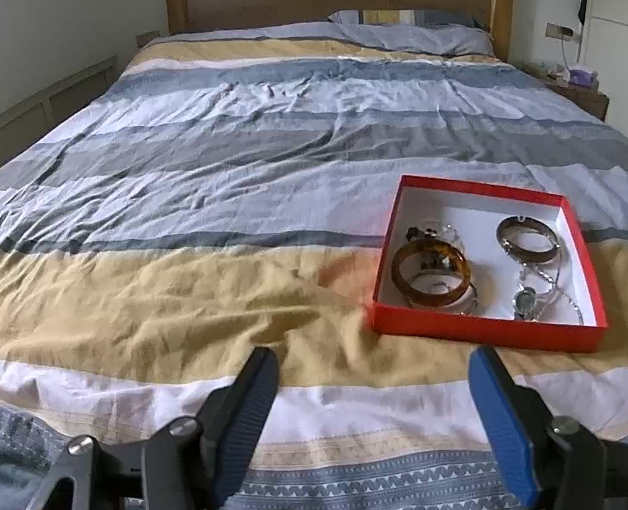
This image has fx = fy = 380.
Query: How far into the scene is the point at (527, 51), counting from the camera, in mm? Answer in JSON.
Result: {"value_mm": 1617}
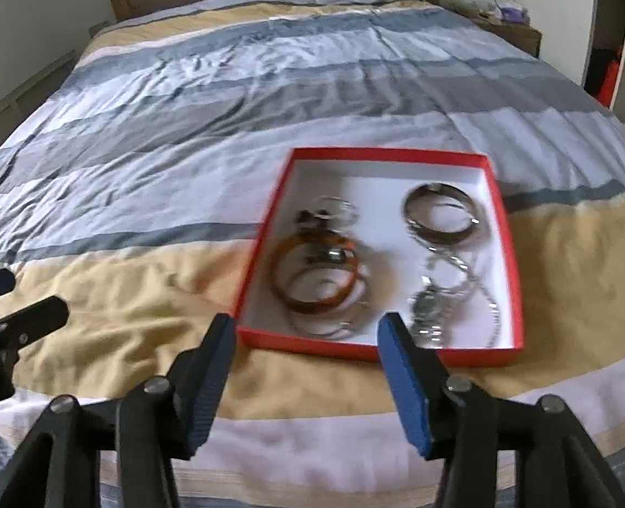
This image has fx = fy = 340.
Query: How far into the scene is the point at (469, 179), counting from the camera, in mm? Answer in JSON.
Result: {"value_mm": 323}
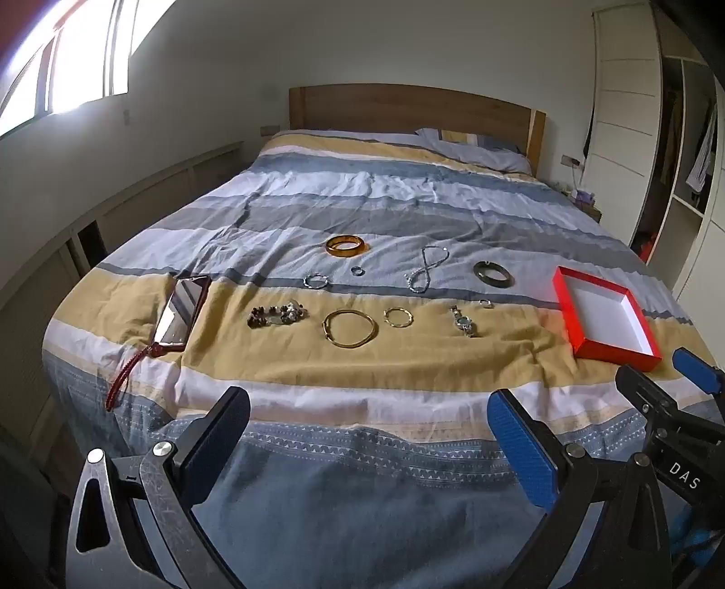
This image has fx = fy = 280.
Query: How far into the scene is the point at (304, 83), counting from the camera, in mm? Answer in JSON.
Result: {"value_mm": 1505}
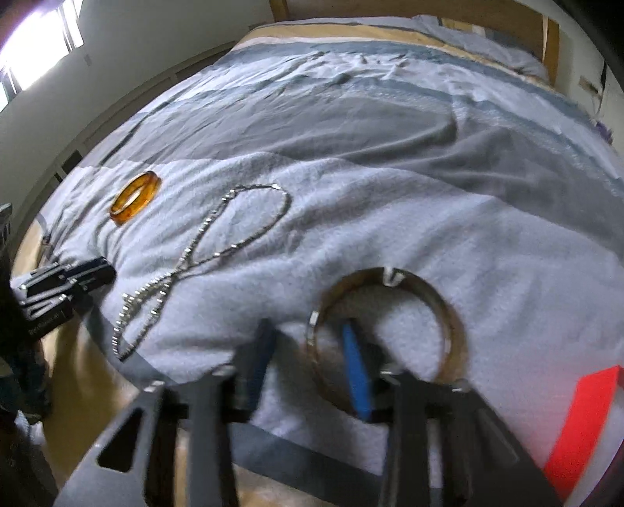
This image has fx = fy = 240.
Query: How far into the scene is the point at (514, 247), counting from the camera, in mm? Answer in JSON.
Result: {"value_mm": 113}
